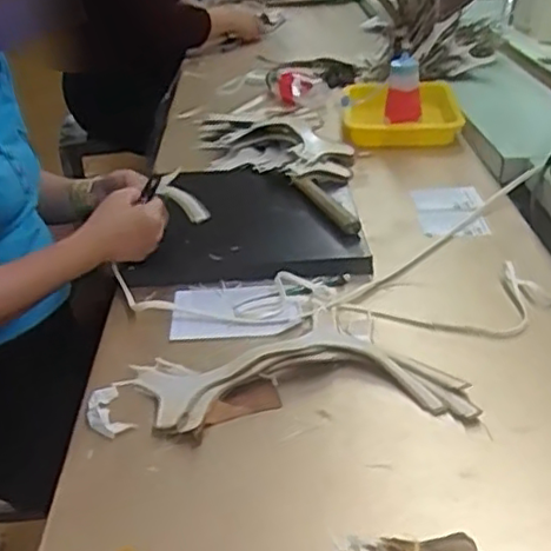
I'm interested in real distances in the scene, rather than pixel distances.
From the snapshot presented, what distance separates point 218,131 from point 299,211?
32.5 centimetres

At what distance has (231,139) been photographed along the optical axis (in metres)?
1.141

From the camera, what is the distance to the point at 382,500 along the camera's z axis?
0.558m

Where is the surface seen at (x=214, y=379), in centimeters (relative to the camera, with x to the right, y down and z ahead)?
(-5.6, 9.6, 66.6)

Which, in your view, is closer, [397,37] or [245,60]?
[397,37]

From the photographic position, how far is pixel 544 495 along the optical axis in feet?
1.831

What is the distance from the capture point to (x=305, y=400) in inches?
26.00

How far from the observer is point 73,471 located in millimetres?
597

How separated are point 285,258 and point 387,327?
153 millimetres

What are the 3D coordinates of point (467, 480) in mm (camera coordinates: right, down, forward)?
(153, 163, 572)

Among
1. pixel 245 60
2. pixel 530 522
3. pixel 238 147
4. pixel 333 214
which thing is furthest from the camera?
pixel 245 60

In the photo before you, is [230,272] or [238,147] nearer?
[230,272]

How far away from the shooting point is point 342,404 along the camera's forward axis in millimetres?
654

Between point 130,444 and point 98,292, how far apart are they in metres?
0.249

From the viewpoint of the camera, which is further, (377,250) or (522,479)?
(377,250)

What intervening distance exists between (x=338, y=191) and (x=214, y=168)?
211mm

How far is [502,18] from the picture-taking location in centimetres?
153.8

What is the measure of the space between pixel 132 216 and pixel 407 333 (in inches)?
12.51

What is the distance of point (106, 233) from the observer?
77.8 centimetres

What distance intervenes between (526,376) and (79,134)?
4.955 feet

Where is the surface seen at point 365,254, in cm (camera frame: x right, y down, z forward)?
(10.4, -2.3, 85.3)

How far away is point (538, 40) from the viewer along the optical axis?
150.5 centimetres

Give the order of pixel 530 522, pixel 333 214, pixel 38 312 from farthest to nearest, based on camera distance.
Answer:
1. pixel 333 214
2. pixel 38 312
3. pixel 530 522
